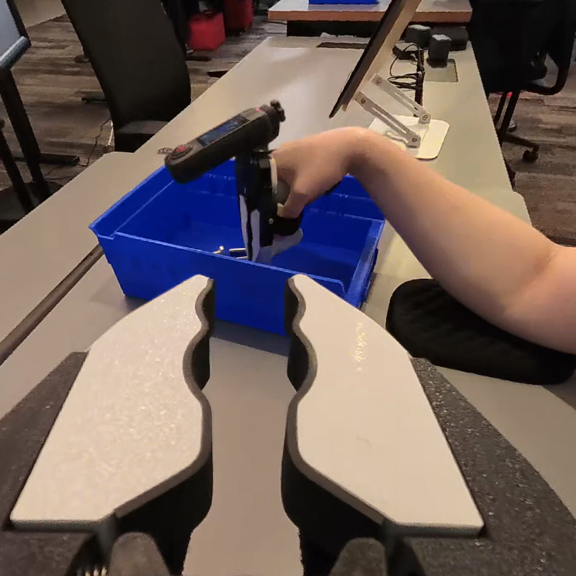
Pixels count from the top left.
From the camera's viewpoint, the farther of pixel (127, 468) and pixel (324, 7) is pixel (324, 7).
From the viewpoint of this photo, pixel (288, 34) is 1.910 m away.
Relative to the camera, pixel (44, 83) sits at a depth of 3.727 m.
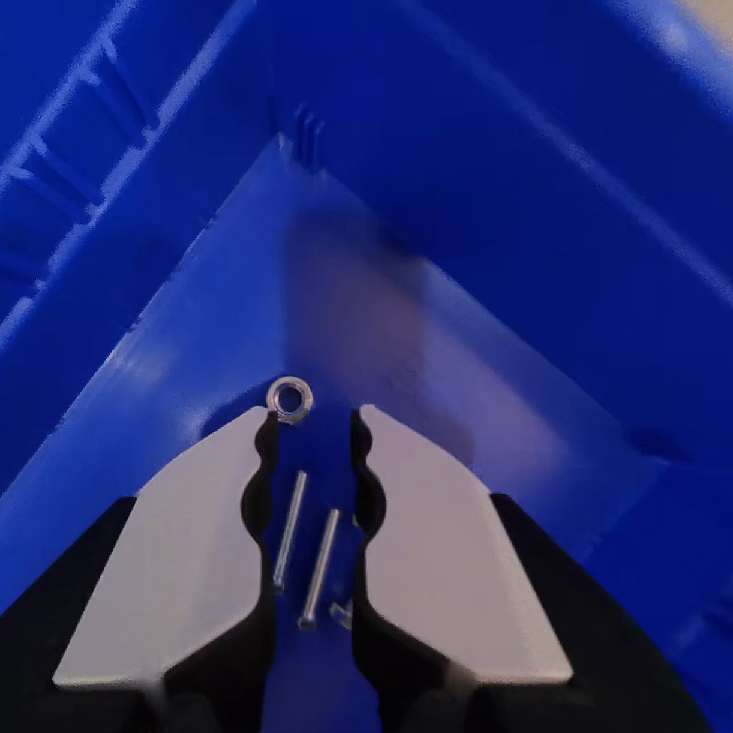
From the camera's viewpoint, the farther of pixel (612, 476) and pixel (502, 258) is pixel (612, 476).
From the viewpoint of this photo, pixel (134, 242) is 0.144 m away.
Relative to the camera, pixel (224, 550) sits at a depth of 0.077 m.
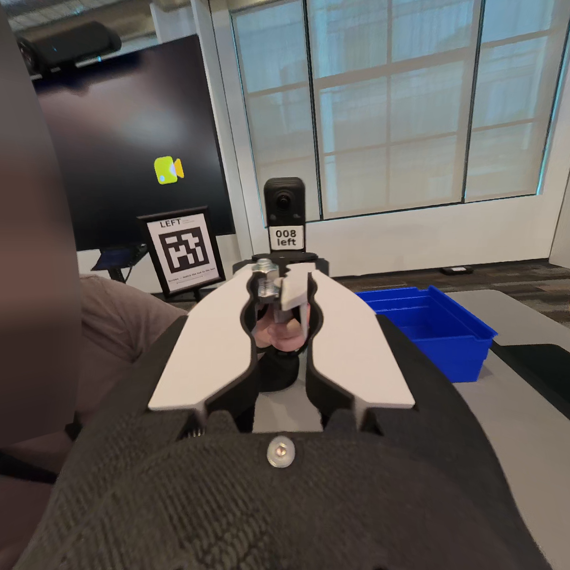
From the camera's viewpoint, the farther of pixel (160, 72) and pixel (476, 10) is pixel (476, 10).
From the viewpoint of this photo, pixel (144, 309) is 0.405 m away.
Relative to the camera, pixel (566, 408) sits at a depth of 0.345 m.
